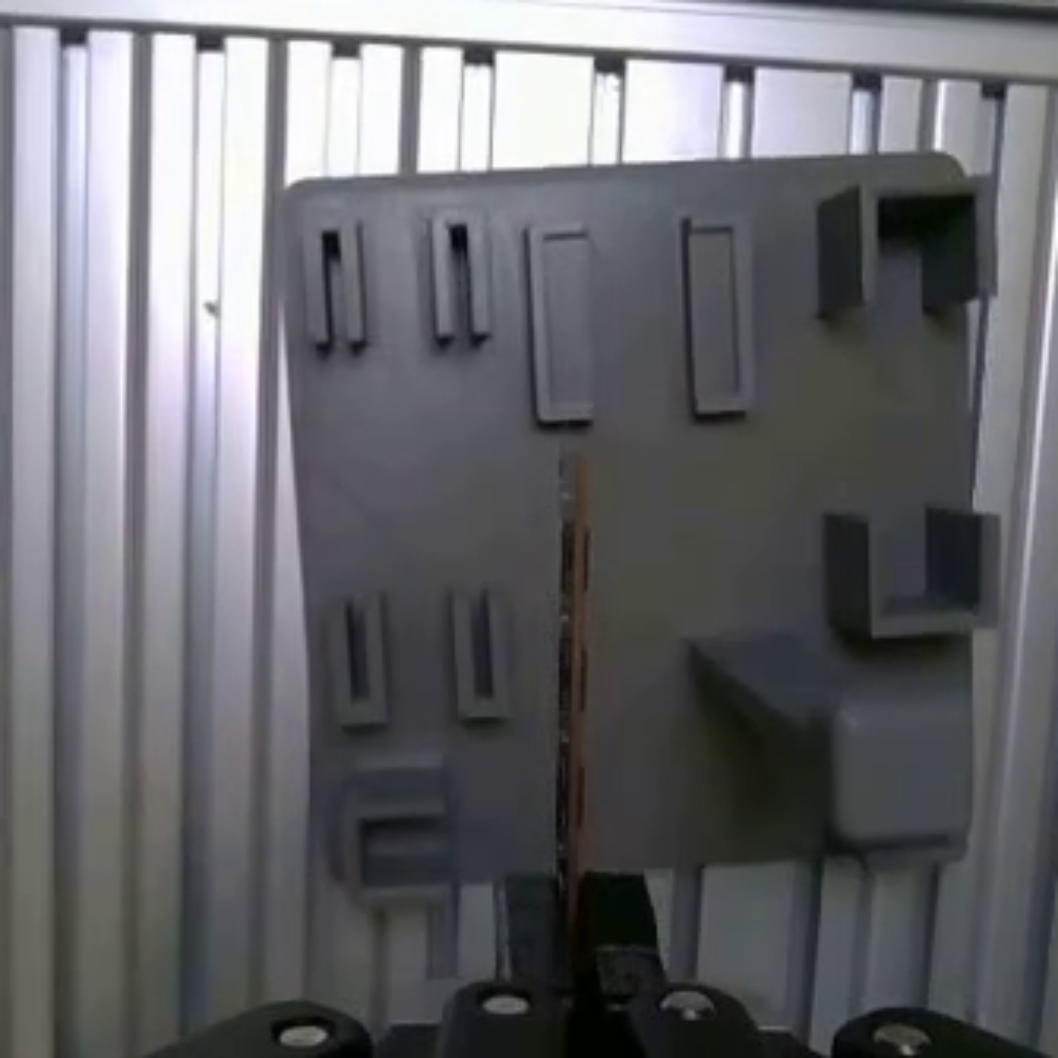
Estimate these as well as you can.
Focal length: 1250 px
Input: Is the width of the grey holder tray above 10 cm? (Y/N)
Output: Y
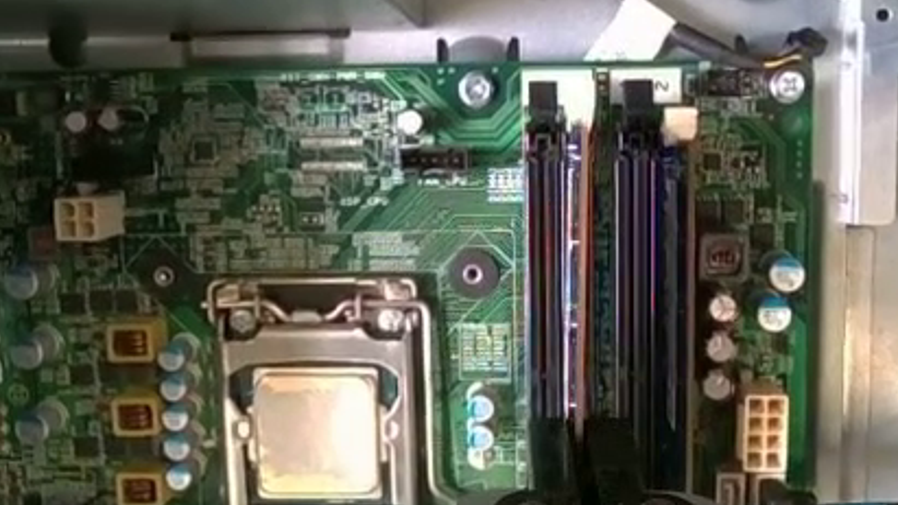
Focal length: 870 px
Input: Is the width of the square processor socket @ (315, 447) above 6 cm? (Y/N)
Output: N
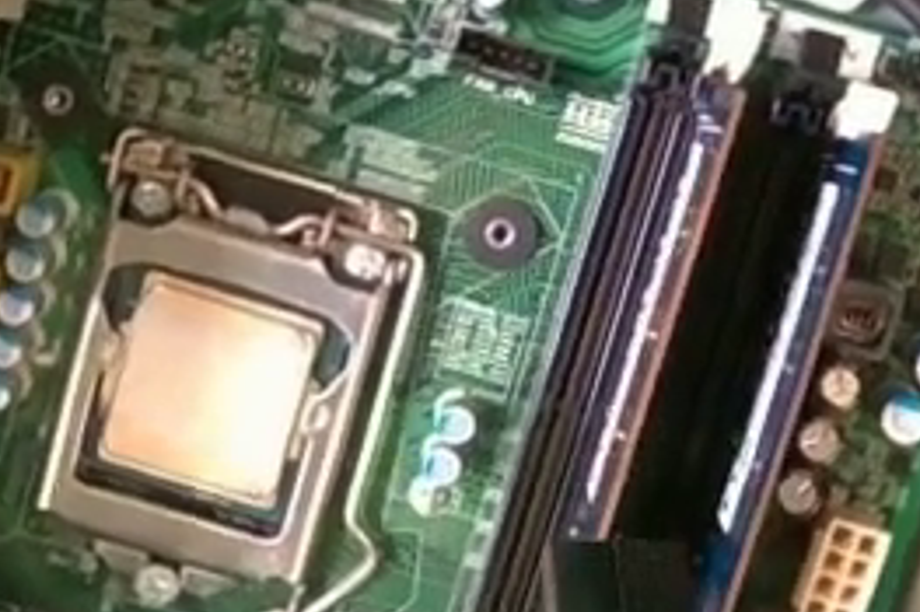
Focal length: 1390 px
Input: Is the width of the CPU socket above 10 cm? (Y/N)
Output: N
